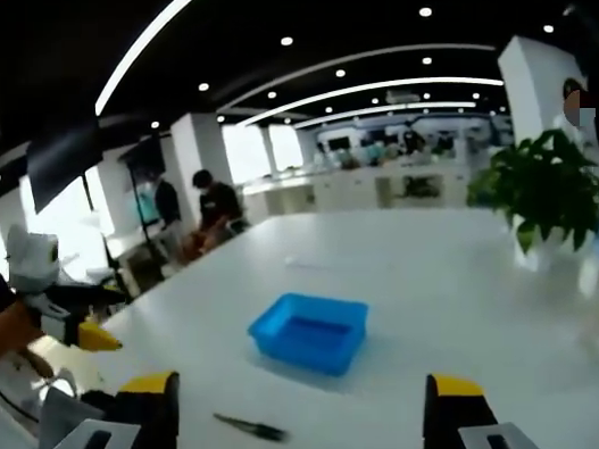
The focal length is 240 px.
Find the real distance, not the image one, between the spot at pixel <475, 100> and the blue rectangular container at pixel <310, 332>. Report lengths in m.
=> 5.80 metres.
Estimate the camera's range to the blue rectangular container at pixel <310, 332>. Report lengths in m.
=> 0.40 metres.
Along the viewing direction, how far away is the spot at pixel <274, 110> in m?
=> 4.79 metres.
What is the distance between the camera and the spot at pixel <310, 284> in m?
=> 0.57 metres.
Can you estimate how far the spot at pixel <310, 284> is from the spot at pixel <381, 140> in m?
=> 5.09 metres.
